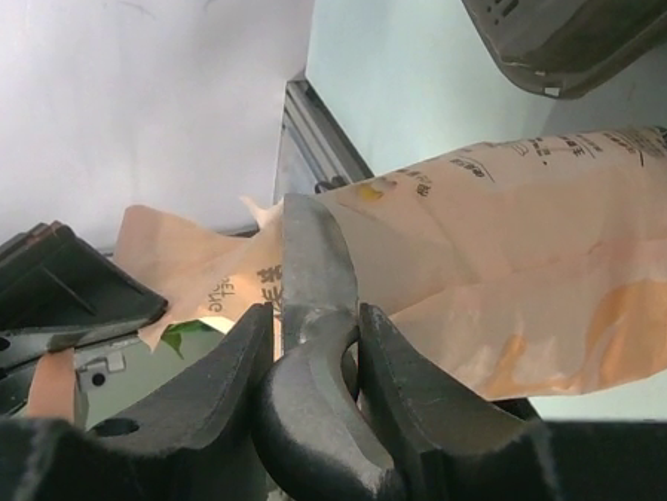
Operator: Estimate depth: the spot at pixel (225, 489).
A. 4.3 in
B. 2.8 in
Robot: B
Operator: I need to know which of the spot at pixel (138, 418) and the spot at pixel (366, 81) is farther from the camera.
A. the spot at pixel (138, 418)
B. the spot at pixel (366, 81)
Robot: B
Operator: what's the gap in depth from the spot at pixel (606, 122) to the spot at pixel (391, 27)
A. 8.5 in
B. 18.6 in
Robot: A
